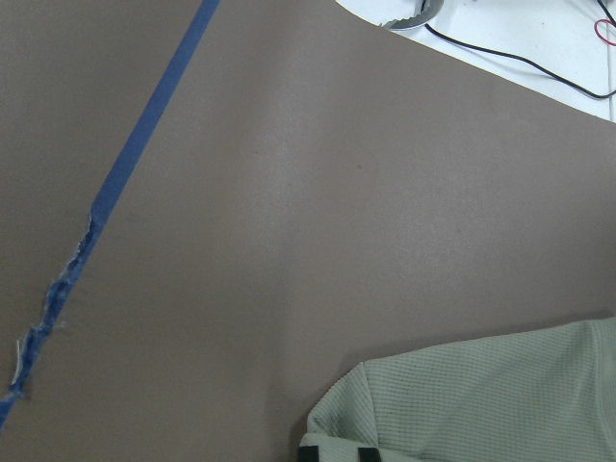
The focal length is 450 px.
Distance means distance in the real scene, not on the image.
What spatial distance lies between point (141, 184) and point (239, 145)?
0.188 ft

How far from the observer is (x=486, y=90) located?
12.53 inches

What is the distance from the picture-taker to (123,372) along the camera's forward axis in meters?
0.20

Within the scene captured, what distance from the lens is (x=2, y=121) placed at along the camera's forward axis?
226mm

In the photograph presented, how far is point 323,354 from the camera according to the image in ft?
0.73

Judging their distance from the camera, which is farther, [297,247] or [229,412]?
[297,247]

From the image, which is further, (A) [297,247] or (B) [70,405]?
(A) [297,247]

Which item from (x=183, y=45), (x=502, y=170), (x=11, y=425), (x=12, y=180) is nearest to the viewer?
(x=11, y=425)

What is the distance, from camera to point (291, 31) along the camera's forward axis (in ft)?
0.97

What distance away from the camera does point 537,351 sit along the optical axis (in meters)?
0.25

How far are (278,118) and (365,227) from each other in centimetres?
8.3

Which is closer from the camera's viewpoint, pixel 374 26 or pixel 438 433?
pixel 438 433

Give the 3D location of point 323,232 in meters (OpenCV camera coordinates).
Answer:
(0.008, -0.001, 0.247)

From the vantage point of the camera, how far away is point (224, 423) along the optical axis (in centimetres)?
20.0

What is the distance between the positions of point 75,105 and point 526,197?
0.28 m

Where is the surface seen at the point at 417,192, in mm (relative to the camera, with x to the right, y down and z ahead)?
(66, -25, 272)

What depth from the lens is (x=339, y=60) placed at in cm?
29.6

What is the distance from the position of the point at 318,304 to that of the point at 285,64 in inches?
6.09

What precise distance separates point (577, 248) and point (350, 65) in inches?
7.40

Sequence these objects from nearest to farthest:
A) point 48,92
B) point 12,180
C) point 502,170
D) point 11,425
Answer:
point 11,425, point 12,180, point 48,92, point 502,170

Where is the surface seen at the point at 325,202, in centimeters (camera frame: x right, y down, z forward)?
(1.0, -1.8, 25.5)

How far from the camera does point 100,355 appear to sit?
0.652 feet

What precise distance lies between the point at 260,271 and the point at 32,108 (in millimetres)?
147
